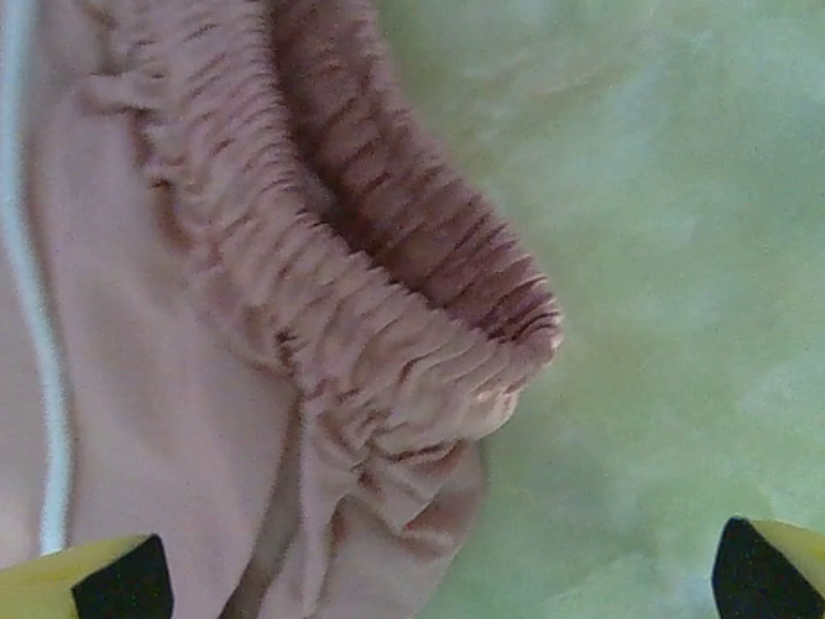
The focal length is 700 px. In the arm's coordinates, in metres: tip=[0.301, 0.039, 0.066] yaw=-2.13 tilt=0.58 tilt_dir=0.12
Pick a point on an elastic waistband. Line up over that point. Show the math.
Elastic waistband: pixel (371, 344)
Spot straight below the gripper: (539, 470)
Gap right in the picture ~ -0.018 m
Gap up in the picture ~ 0.028 m
Picture right, in the arm's axes = (cos(yaw), sin(yaw)) = (cos(-2.13), sin(-2.13)) = (-0.531, -0.848)
Picture up, in the arm's axes = (-sin(yaw), cos(yaw)) = (0.848, -0.531)
Move = gap right * picture right + gap up * picture up = -0.018 * (-0.531, -0.848) + 0.028 * (0.848, -0.531) = (0.033, 0.000) m
New position = tip + move = (0.301, 0.039) + (0.033, 0.000) = (0.334, 0.039) m
Distance to move = sqrt(0.033**2 + 0.000**2) = 0.033 m
Lined up before moving (within 0.02 m)? 0.033 >= 0.02, so no
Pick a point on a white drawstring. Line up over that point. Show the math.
White drawstring: pixel (31, 306)
Spot straight below the gripper: (539, 470)
Gap right in the picture ~ -0.118 m
Gap up in the picture ~ 0.034 m
Picture right, in the arm's axes = (cos(yaw), sin(yaw)) = (cos(-2.13), sin(-2.13)) = (-0.531, -0.848)
Picture up, in the arm's axes = (-sin(yaw), cos(yaw)) = (0.848, -0.531)
Move = gap right * picture right + gap up * picture up = -0.118 * (-0.531, -0.848) + 0.034 * (0.848, -0.531) = (0.091, 0.082) m
New position = tip + move = (0.301, 0.039) + (0.091, 0.082) = (0.392, 0.121) m
Distance to move = sqrt(0.091**2 + 0.082**2) = 0.122 m
Lined up before moving (within 0.02 m)? 0.122 >= 0.02, so no
